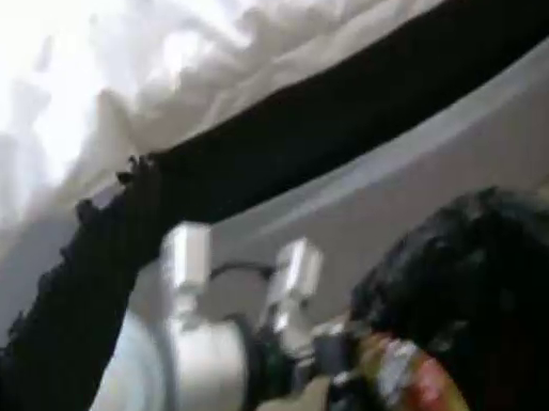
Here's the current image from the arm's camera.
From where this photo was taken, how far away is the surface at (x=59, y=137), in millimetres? 638 millimetres
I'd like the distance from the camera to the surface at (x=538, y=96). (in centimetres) 80.1 centimetres
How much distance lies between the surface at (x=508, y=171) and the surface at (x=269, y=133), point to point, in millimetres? 412 millimetres
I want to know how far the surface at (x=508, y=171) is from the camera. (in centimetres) 84.1 centimetres
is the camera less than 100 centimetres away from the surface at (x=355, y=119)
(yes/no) Yes
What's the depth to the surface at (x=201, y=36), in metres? 0.643 metres
